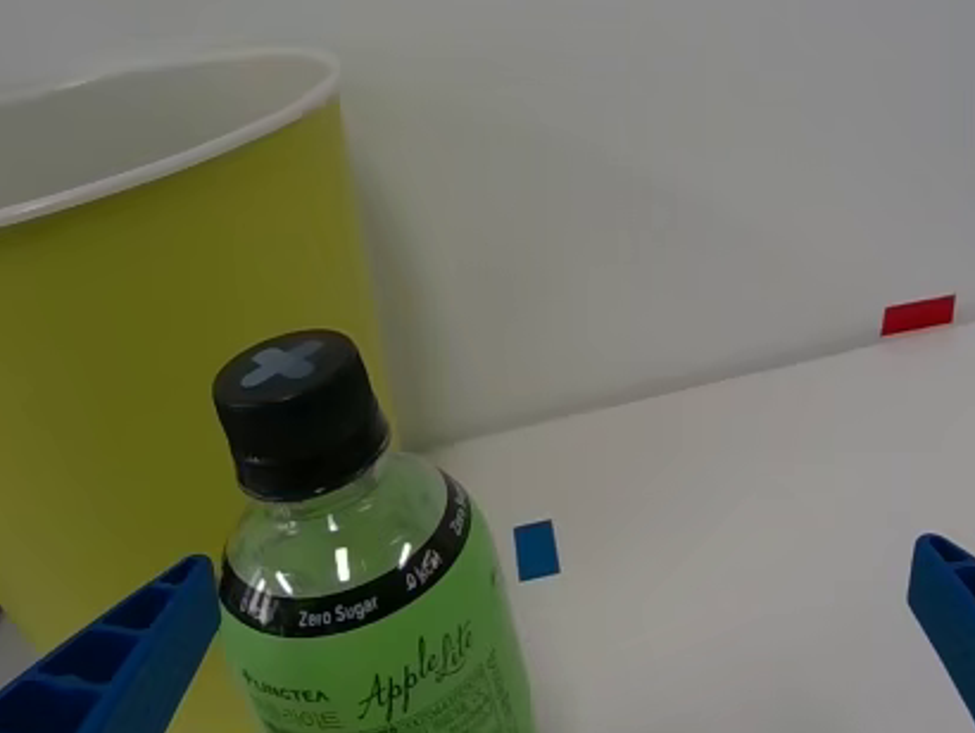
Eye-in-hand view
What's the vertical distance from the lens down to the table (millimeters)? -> 292 millimeters.
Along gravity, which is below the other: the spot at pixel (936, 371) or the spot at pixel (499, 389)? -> The spot at pixel (936, 371).
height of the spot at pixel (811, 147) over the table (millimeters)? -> 126 millimeters.
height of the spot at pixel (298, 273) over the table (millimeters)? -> 176 millimeters.
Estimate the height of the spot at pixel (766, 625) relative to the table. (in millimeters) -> 0 millimeters.
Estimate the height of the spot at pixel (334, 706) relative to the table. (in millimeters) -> 145 millimeters.
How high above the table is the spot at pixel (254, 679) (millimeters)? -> 150 millimeters.
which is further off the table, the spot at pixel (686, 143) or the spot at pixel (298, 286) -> The spot at pixel (298, 286).
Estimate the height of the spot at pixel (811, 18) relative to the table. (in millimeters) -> 193 millimeters.
